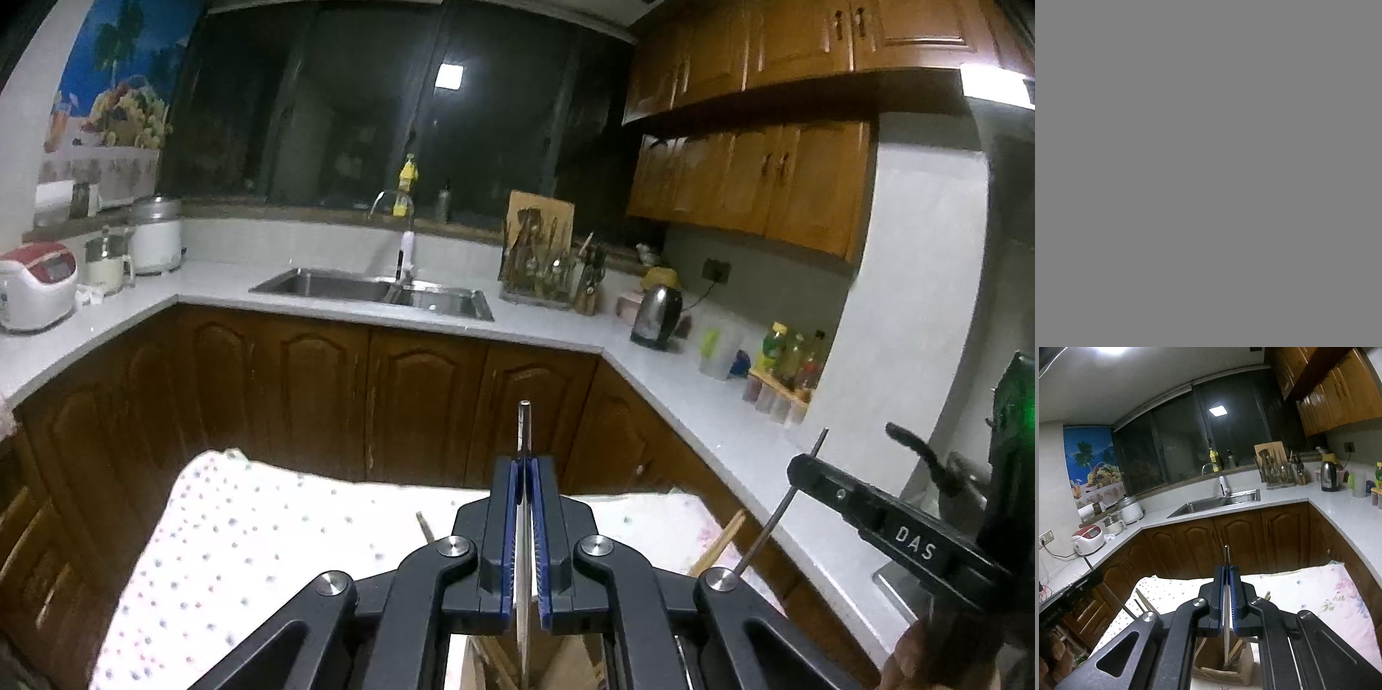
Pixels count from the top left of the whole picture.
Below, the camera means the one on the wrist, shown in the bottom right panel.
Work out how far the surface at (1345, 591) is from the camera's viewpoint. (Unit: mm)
Depth: 296 mm.
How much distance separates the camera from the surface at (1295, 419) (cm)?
It's about 133.9 cm away.
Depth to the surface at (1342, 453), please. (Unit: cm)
It's 106.1 cm away.
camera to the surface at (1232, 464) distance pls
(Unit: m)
It's about 1.618 m away.
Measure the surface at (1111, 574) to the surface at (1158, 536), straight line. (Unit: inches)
Best guess: 21.7 in.
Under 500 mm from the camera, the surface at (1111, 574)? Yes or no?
No
